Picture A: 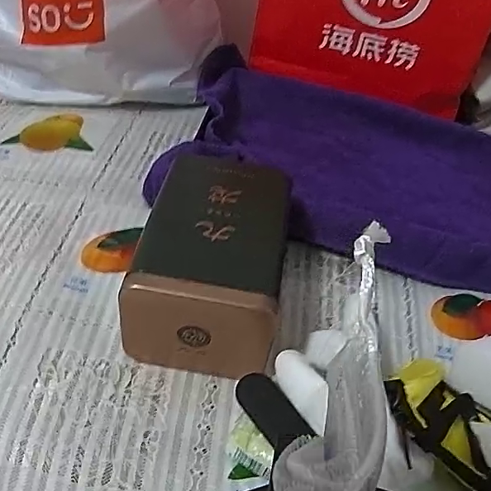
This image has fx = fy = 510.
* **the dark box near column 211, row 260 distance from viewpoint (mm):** 252
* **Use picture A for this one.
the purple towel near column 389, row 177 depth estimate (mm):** 450
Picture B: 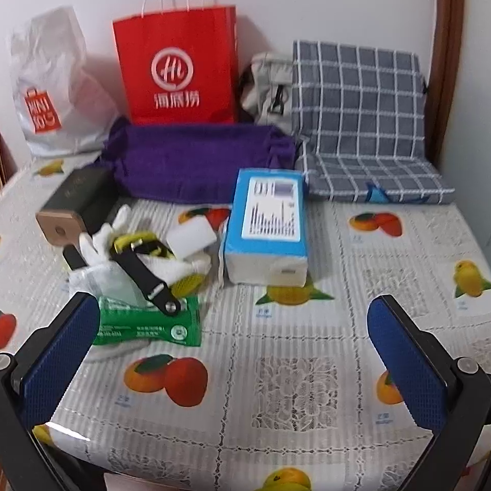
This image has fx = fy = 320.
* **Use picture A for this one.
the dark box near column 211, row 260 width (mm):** 76
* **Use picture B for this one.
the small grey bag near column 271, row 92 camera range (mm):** 598
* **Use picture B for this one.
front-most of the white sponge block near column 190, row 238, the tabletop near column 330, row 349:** tabletop
